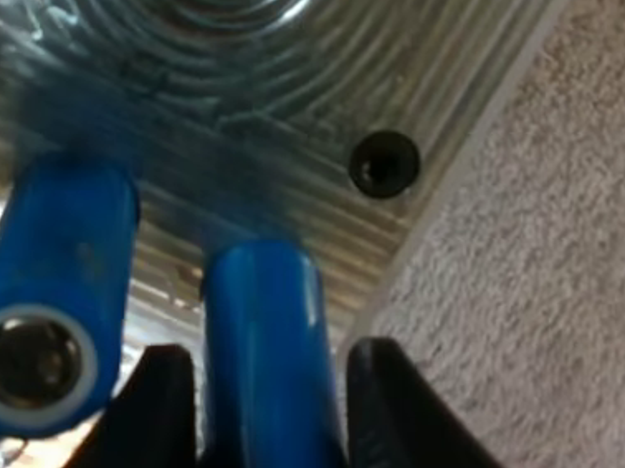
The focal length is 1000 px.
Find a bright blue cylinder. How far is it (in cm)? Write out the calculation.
Pixel: (265, 323)
Edge pixels: (207, 375), (331, 370)
Apparent size = √((331 - 207)² + (375 - 370)²) = 124 px
Actual size ≈ 1.5 cm
Distance = focal length × actual size / apparent size = 1000 × 1.5 / 124 = 12.1 cm
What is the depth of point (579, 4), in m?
0.198
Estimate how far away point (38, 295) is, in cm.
10.2
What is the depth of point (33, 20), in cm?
13.4
